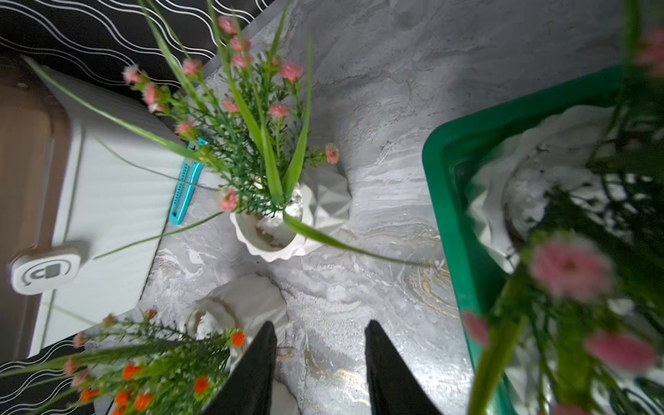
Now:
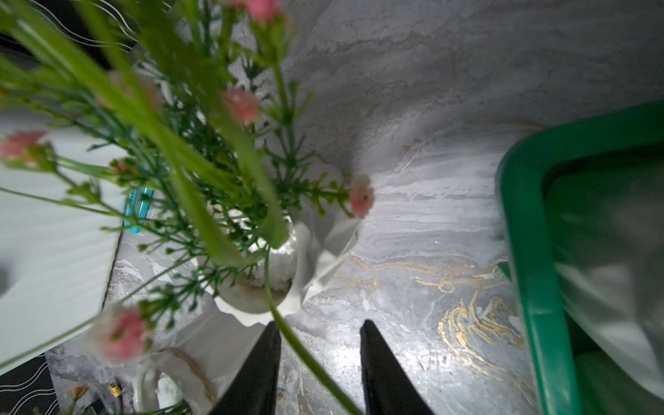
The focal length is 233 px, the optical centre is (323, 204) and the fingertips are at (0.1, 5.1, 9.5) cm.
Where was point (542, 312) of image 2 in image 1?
[446, 232]
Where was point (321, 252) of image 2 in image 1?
[319, 208]
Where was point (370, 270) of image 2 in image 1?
[358, 239]
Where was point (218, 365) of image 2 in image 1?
[244, 310]
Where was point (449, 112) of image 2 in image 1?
[409, 122]
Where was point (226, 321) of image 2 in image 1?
[250, 284]
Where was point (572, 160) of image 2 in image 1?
[456, 141]
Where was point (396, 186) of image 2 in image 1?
[375, 175]
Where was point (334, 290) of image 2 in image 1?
[333, 258]
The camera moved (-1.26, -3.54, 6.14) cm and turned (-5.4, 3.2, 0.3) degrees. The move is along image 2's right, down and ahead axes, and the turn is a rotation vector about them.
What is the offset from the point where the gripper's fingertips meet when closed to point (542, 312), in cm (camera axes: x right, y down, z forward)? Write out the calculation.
Match in image 1: (446, 232)
Lens distortion: small
Corrected for the turn = (446, 232) rotated by (5.4, -3.2, -0.3) degrees = (429, 209)
Disparity in x = 429 - 542 = -113 px
Pixels from centre = 429 - 323 = 106 px
Depth = (focal length · move right - pixels from centre · move ahead) / disparity = (233 · (-1.26) - 106 · 6.14) / (-113) = (-293.58 - 650.84) / (-113) = -944.42 / (-113) = 8.4 cm
Right of the camera ≈ 7.9 cm
Down from the camera ≈ 3.7 cm
Offset = (right, down, depth) - fingertips = (7.9, 3.7, 8.4) - (0.1, 5.1, 9.5) = (7.8, -1.4, -1.1) cm
Between the fingers? no
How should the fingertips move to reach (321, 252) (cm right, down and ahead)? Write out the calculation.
Match in image 1: (319, 208)
Lens distortion: small
Corrected for the turn = (319, 208) rotated by (5.4, -3.2, -0.3) degrees = (306, 186)
Disparity in y = 186 - 252 = -66 px
Pixels from centre = 186 - 204 = -18 px
Depth = (focal length · move down - pixels from centre · move ahead) / disparity = (233 · (-3.54) - (-18) · 6.14) / (-66) = (-824.82 - (-110.52)) / (-66) = -714.3 / (-66) = 10.8 cm
Right of the camera = (x - centre x) · depth / focal length = (321 - 323) · 10.8 / 233 = -0.1 cm
Down from the camera = (y - centre y) · depth / focal length = (252 - 204) · 10.8 / 233 = 2.2 cm
Offset = (right, down, depth) - fingertips = (-0.1, 2.2, 10.8) - (0.1, 5.1, 9.5) = (-0.2, -2.9, 1.3) cm
Between the fingers? no
